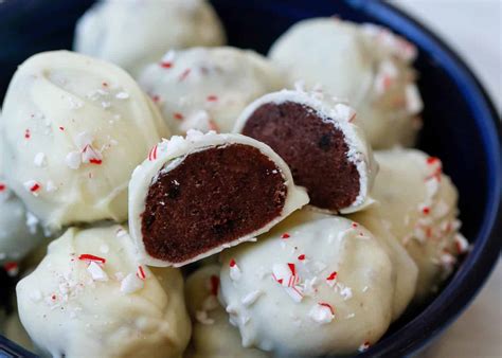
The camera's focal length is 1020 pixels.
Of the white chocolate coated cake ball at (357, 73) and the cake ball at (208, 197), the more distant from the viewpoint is the white chocolate coated cake ball.
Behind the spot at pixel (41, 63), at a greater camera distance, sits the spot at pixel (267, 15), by 0.076 m.
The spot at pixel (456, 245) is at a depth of 0.232 m.
